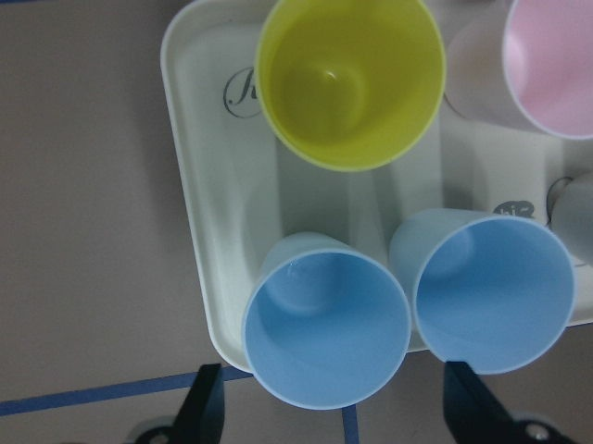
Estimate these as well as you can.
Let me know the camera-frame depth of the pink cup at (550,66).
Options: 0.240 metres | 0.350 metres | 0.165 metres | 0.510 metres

0.240 metres

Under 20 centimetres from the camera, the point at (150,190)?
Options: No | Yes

No

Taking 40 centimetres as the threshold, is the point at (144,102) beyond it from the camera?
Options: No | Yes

No

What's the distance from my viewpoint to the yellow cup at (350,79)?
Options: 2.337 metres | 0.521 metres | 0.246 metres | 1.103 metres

0.246 metres

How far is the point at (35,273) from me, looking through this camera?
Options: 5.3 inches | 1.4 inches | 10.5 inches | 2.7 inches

10.5 inches

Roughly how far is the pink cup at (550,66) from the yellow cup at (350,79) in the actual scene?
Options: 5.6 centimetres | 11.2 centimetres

11.2 centimetres

